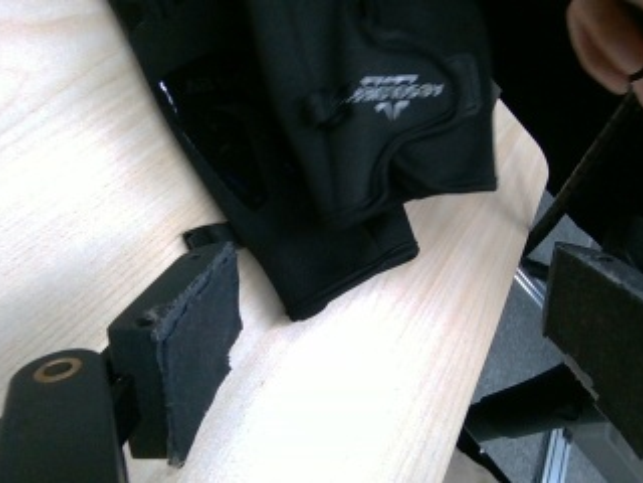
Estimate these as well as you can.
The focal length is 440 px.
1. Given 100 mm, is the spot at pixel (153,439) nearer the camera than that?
Yep
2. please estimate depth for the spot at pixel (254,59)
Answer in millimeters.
Roughly 206 mm from the viewpoint.
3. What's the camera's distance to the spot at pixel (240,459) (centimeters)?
Roughly 15.4 cm.
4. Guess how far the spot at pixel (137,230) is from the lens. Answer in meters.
I'd say 0.164 m.
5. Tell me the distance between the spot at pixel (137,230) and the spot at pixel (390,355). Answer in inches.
It comes to 4.7 in.
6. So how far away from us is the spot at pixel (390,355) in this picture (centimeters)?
Maybe 20.0 cm.
